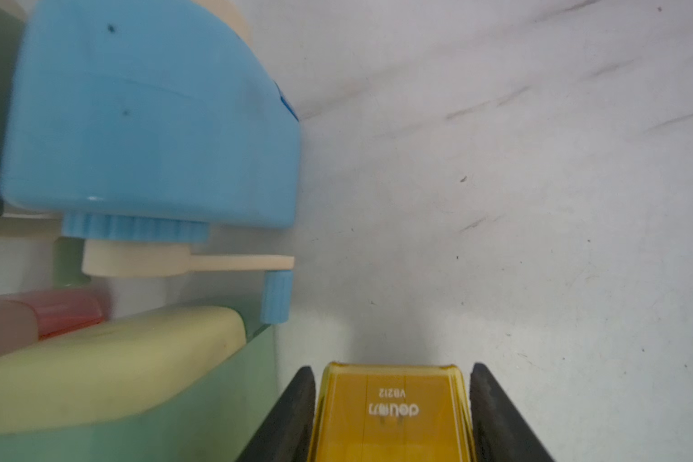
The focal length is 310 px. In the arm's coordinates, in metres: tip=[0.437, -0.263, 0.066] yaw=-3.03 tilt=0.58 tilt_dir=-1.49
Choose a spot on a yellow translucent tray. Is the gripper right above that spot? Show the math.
Yellow translucent tray: at (394, 416)
Spot straight below the gripper: (381, 378)
Error right in the picture ≈ 0.002 m
Error up in the picture ≈ 0.001 m
Picture right, in the arm's axes = (cos(yaw), sin(yaw)) = (cos(-3.03), sin(-3.03)) = (-0.994, -0.111)
Picture up, in the arm's axes = (-sin(yaw), cos(yaw)) = (0.111, -0.994)
Move = error right · picture right + error up · picture up = 0.002 · (-0.994, -0.111) + 0.001 · (0.111, -0.994) = (-0.002, -0.001) m
Goal = tip + move = (0.437, -0.263) + (-0.002, -0.001) = (0.435, -0.264) m
Distance to move = √((-0.002)² + (-0.001)²) = 0.002 m
Lined up (within 0.02 m)? 0.002 < 0.02, so yes
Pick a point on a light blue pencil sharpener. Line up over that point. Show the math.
Light blue pencil sharpener: at (152, 134)
Spot straight below the gripper: (381, 378)
Error right in the picture ≈ -0.054 m
Error up in the picture ≈ 0.062 m
Picture right, in the arm's axes = (cos(yaw), sin(yaw)) = (cos(-3.03), sin(-3.03)) = (-0.994, -0.111)
Picture up, in the arm's axes = (-sin(yaw), cos(yaw)) = (0.111, -0.994)
Move = error right · picture right + error up · picture up = -0.054 · (-0.994, -0.111) + 0.062 · (0.111, -0.994) = (0.061, -0.056) m
Goal = tip + move = (0.437, -0.263) + (0.061, -0.056) = (0.498, -0.319) m
Distance to move = √(0.061² + (-0.056)²) = 0.083 m
Lined up before moving (within 0.02 m)? 0.083 ≥ 0.02, so no
